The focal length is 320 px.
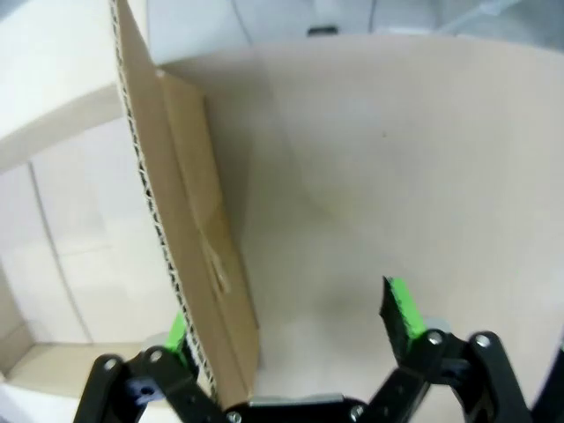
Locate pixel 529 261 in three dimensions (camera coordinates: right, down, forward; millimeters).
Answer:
(295, 52, 303)

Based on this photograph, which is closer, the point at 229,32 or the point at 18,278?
the point at 229,32

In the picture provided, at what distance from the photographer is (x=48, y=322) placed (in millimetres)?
344

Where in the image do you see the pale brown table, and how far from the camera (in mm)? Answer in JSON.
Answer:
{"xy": [414, 132], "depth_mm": 275}

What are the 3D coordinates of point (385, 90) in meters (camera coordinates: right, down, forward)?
(0.093, -0.115, 0.266)

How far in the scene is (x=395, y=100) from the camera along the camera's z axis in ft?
0.880

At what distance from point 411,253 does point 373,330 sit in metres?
0.096

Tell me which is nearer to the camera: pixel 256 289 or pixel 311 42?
pixel 311 42

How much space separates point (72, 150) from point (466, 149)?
1.317ft

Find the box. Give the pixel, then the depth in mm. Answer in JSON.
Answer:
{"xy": [48, 229], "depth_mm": 307}

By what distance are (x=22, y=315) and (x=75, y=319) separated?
12.0cm

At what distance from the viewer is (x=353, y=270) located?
310 millimetres

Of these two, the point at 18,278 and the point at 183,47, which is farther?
the point at 18,278

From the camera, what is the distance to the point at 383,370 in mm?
343

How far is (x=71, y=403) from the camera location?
242 millimetres

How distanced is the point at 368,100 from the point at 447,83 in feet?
0.275

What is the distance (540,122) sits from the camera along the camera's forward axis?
26.3 centimetres

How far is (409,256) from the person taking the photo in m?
0.304

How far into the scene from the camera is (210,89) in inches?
10.61
